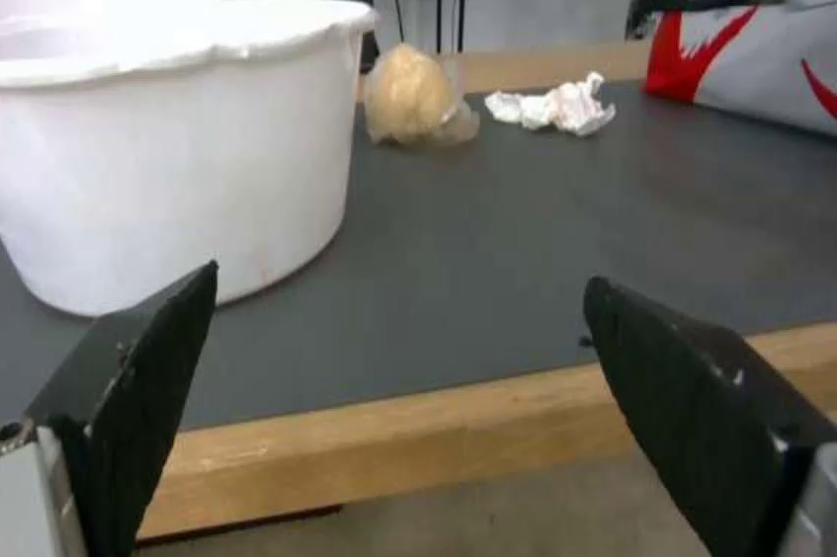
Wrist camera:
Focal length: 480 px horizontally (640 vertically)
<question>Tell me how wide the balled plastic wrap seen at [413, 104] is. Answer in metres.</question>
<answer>0.080 m</answer>
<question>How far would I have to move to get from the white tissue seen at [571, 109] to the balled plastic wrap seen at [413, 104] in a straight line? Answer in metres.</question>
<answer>0.143 m</answer>
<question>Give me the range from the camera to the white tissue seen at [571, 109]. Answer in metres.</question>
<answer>0.419 m</answer>
